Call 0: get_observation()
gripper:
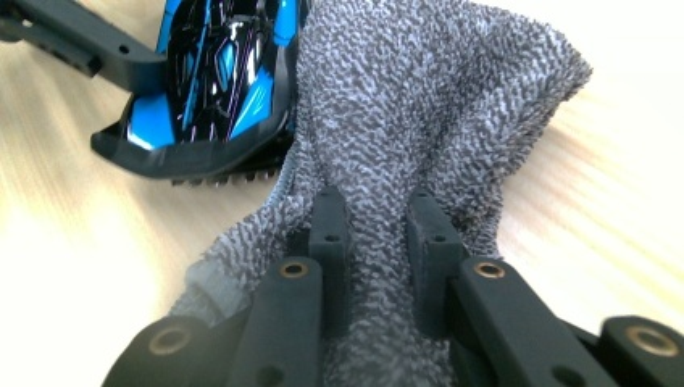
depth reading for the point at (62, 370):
4.7 inches
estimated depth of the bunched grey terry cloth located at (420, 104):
3.4 inches
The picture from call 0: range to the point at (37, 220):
5.8 inches
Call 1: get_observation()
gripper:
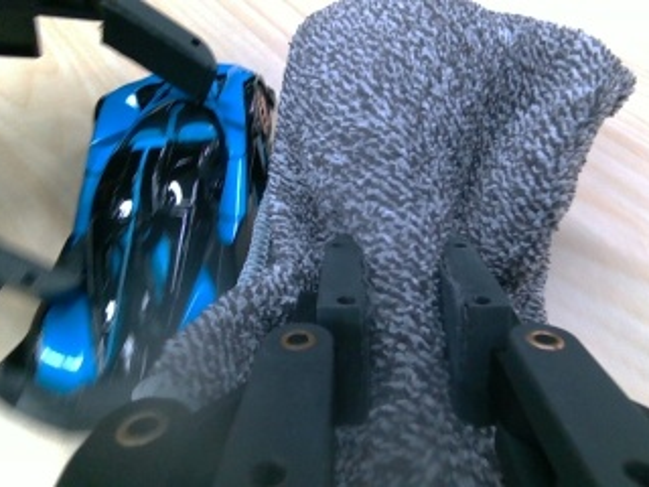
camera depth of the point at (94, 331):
5.2 inches
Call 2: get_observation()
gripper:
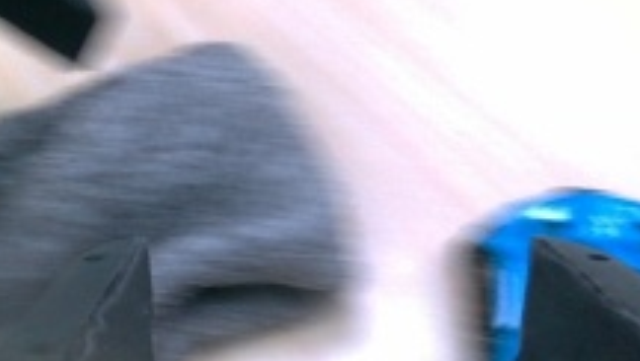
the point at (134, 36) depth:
10.3 inches
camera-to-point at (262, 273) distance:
6.2 inches
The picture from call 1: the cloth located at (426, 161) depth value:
3.8 inches
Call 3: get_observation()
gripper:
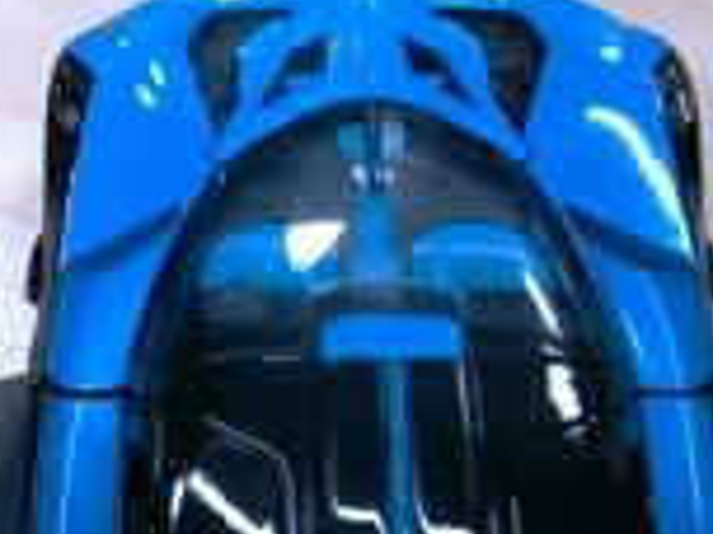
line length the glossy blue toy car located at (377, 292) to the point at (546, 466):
0.8 inches
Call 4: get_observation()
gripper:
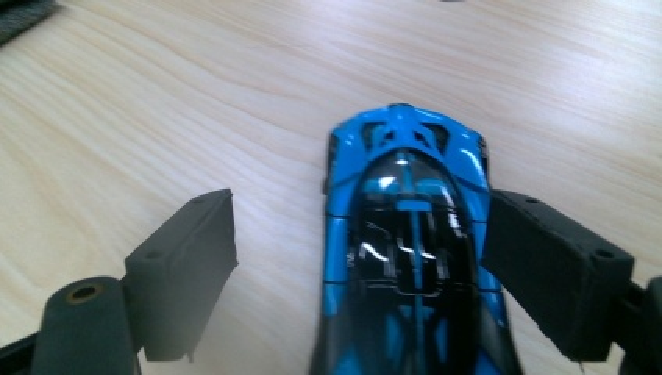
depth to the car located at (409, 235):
4.7 inches
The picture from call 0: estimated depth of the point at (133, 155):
4.3 inches
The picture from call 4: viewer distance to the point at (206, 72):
7.9 inches
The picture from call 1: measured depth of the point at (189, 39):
6.3 inches
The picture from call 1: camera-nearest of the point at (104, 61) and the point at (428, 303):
the point at (428, 303)
